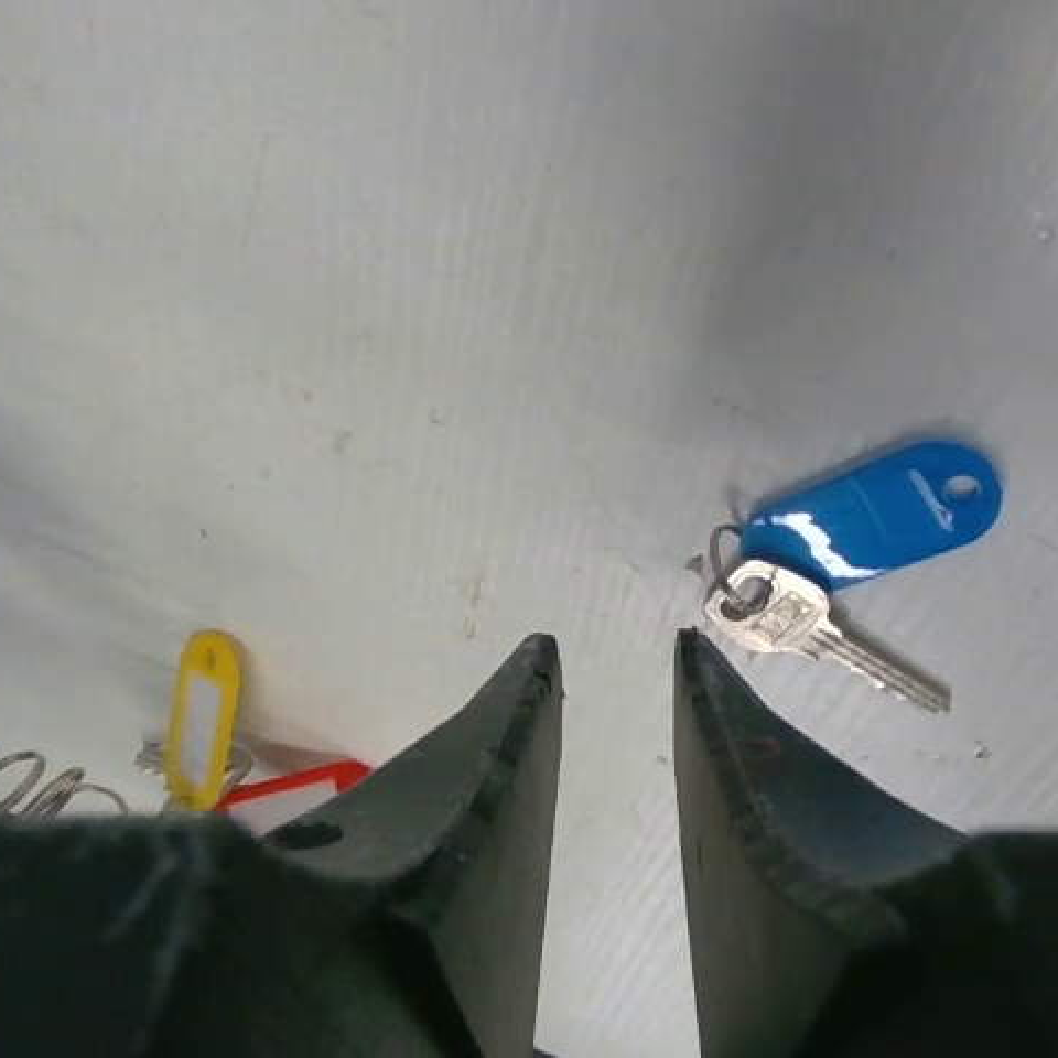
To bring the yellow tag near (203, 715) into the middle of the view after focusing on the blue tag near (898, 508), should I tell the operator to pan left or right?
left
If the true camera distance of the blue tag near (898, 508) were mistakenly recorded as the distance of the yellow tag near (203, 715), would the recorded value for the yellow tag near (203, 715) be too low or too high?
too low
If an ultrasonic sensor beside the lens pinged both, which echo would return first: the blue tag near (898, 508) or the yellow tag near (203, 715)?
the blue tag
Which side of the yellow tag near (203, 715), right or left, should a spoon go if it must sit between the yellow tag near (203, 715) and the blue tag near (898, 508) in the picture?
right
